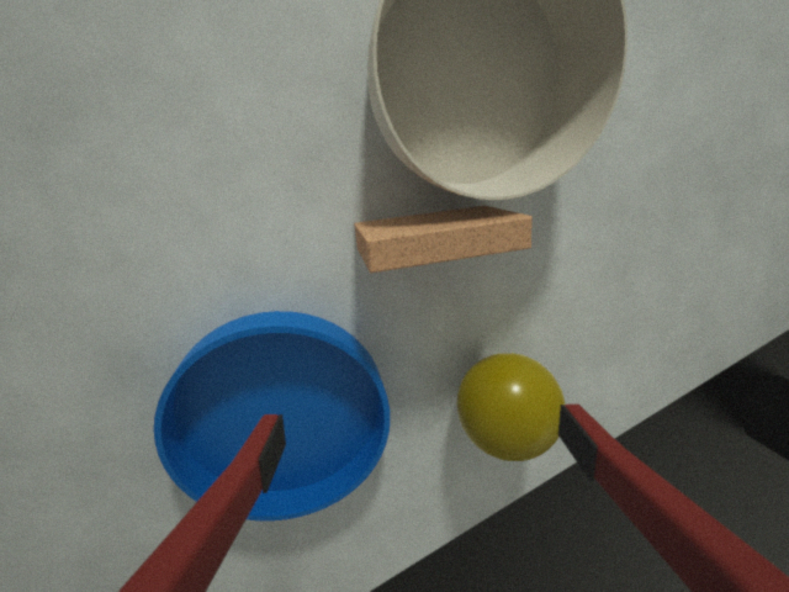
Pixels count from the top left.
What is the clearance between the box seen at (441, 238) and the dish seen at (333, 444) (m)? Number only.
0.041
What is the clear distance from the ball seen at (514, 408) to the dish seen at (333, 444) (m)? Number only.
0.037
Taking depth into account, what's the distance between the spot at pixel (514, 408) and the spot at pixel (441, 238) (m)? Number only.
0.091
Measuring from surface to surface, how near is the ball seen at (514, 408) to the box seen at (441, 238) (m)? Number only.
0.063
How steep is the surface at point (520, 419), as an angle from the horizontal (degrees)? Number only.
25
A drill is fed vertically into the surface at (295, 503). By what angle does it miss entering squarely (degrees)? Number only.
90
